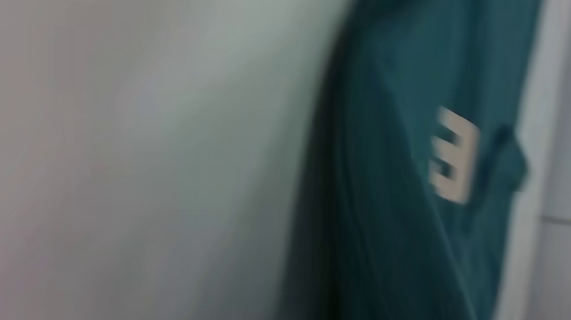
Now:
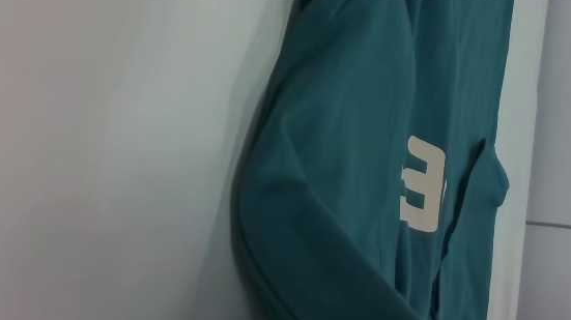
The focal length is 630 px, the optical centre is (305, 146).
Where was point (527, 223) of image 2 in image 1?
[542, 218]
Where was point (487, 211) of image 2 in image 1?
[506, 195]
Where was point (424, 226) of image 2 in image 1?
[450, 195]
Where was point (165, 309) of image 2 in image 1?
[230, 221]
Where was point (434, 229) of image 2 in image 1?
[461, 200]
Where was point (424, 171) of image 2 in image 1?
[455, 143]
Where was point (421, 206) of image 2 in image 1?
[448, 176]
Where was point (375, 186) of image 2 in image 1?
[414, 144]
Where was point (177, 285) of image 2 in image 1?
[241, 201]
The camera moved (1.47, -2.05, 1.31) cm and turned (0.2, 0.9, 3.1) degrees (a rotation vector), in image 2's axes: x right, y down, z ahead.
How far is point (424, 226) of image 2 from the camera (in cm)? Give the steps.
Same point in image 1: (450, 195)
Lens distortion: small
With the camera's turn undone = (450, 195) rotated by (-0.2, -0.9, -3.1) degrees = (442, 189)
Shift in y = 189 − 226 = -37 px
Pixels from centre = 189 − 146 = 43 px
Depth = (focal length × move down − pixels from centre × move ahead) / shift = (630 × (-2.05) − 43 × 1.31) / (-37) = (-1291.5 − 56.33) / (-37) = -1347.83 / (-37) = 36.4 cm
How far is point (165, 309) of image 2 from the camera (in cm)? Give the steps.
Same point in image 1: (230, 221)
Lens distortion: small
With the camera's turn undone = (230, 221) rotated by (-0.2, -0.9, -3.1) degrees = (224, 228)
Shift in y = 228 − 309 = -81 px
Pixels from centre = 228 − 146 = 82 px
Depth = (focal length × move down − pixels from centre × move ahead) / shift = (630 × (-2.05) − 82 × 1.31) / (-81) = (-1291.5 − 107.42) / (-81) = -1398.92 / (-81) = 17.3 cm
